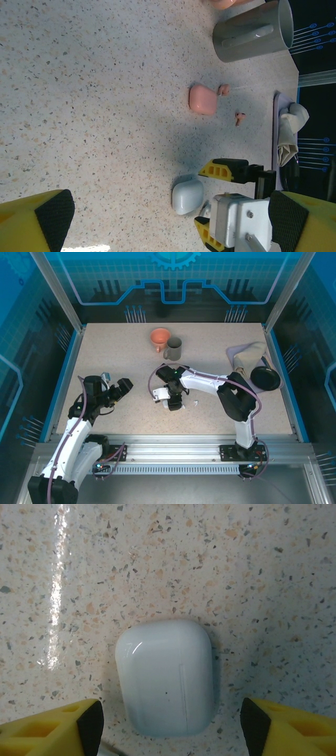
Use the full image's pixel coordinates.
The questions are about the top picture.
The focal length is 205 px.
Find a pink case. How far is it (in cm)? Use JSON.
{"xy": [202, 99], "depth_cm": 31.9}
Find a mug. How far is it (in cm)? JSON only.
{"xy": [254, 32], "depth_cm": 29.4}
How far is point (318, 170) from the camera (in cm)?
73.0
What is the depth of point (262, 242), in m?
0.196
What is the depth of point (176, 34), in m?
0.308
